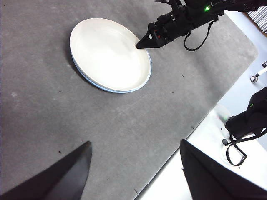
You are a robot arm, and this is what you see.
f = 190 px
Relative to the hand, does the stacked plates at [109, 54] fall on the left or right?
left
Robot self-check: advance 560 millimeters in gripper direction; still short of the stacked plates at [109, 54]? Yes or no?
No.
